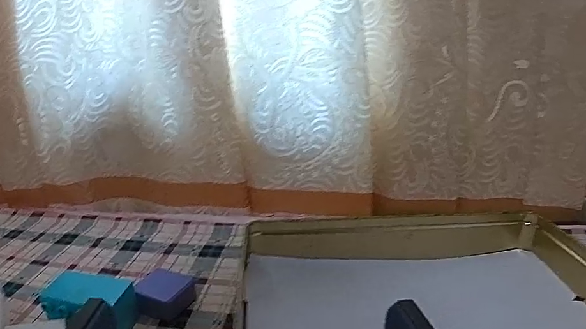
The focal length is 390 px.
Prompt: Right or left? Which way must the purple cube at (166, 293) be moved for it to appear horizontally centred in the photo?
Response: Right

Prompt: Does the purple cube at (166, 293) have a width below 10 centimeters?
Response: Yep

